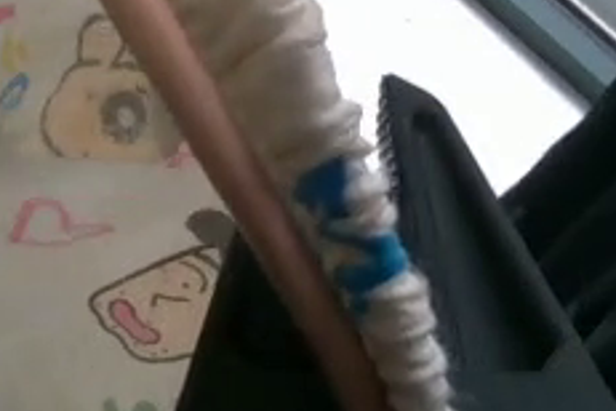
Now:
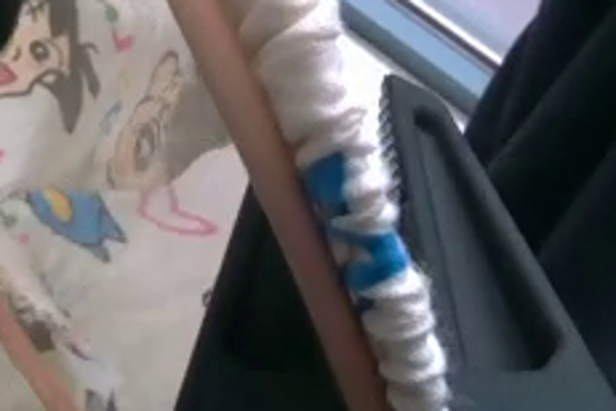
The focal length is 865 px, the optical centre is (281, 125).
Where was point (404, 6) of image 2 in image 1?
out of view
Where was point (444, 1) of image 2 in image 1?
out of view
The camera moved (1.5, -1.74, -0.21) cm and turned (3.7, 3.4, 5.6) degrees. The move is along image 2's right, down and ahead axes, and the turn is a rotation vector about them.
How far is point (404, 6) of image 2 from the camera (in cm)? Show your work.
In image 1: out of view, so can't triangulate
Estimated depth ≈ 151.7 cm
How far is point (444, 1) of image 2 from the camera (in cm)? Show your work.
In image 1: out of view, so can't triangulate
Estimated depth ≈ 145.9 cm
